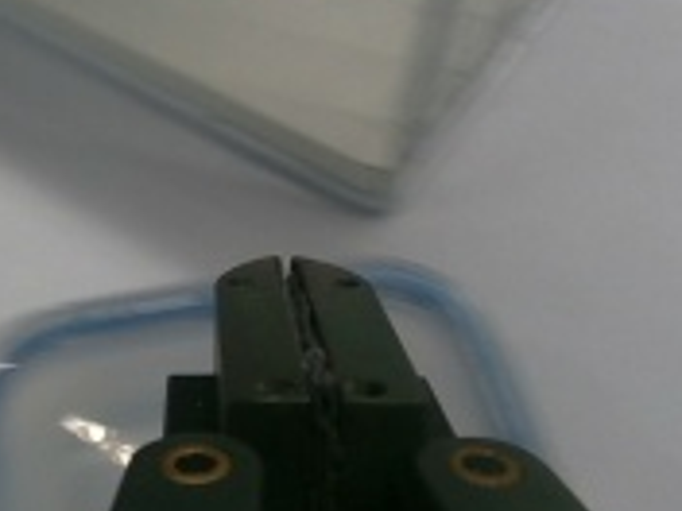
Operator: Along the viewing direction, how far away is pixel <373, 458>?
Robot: 77 mm
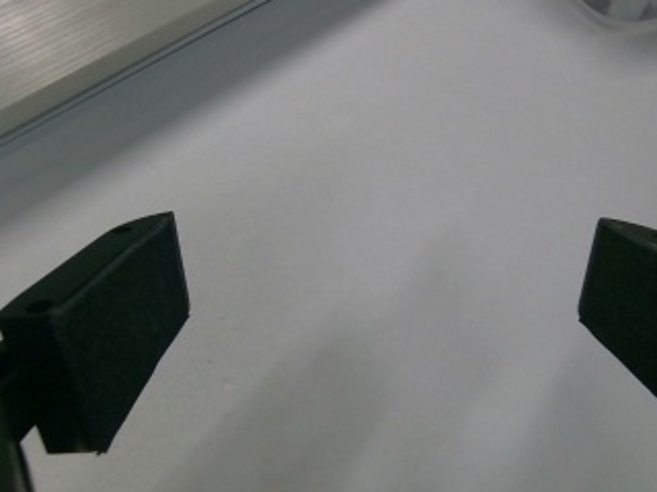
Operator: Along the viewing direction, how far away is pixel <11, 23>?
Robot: 216 mm
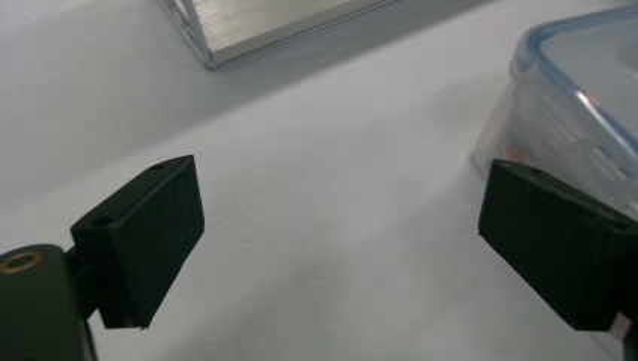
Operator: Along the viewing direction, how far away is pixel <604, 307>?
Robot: 66 mm
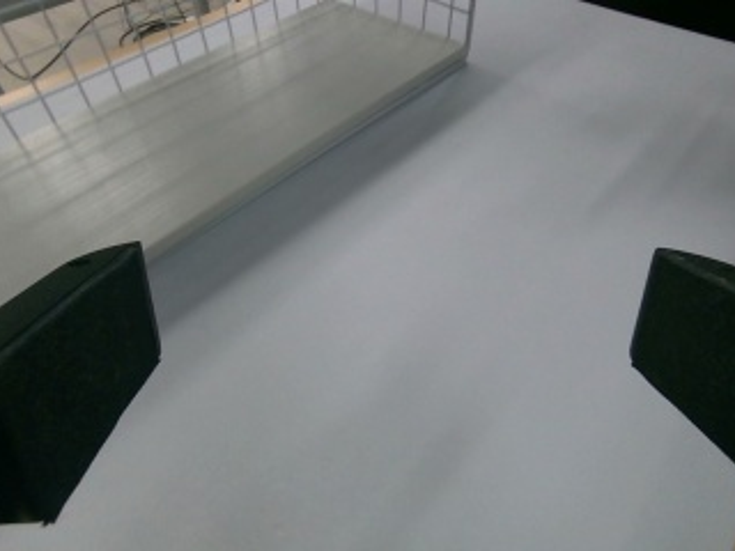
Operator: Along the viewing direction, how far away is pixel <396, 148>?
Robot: 329 mm
